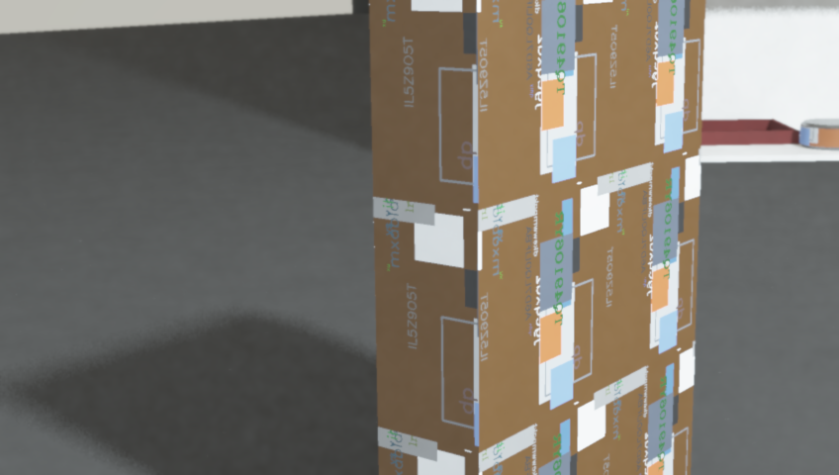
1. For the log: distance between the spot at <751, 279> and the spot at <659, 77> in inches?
roughly 22.6 inches
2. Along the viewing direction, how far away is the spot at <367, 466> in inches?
roughly 29.8 inches
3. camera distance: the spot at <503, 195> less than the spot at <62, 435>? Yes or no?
yes
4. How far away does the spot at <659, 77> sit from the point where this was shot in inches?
roughly 24.9 inches
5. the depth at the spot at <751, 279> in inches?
roughly 45.9 inches
